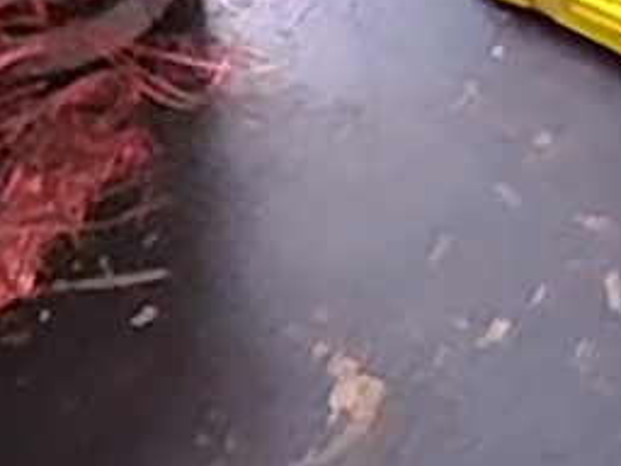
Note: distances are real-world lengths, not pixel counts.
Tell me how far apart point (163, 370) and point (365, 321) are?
0.05 meters

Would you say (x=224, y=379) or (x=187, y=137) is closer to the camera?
(x=224, y=379)

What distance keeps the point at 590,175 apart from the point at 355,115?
76mm

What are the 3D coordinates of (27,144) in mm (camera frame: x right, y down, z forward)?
(-82, -26, 491)

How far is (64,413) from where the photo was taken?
440 millimetres

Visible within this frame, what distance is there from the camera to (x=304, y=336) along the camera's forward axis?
0.44 m

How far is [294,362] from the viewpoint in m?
0.44

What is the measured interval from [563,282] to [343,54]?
11.3cm

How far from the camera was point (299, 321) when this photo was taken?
1.456 feet

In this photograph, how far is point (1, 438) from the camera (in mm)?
438

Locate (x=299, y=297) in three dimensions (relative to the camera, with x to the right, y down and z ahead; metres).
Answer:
(-0.003, 0.017, 0.449)

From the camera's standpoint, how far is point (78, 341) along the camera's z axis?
45.3 centimetres

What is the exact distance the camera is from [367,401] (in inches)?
16.68

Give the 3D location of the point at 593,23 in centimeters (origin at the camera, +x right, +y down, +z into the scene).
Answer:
(8.4, -6.3, 47.7)

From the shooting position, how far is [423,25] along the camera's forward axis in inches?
19.87

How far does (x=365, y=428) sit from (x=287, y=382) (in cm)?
2.6

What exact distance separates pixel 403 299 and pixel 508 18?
0.11 m

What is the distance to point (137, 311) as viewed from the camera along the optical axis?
1.495 ft

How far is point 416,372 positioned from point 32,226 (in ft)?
0.40
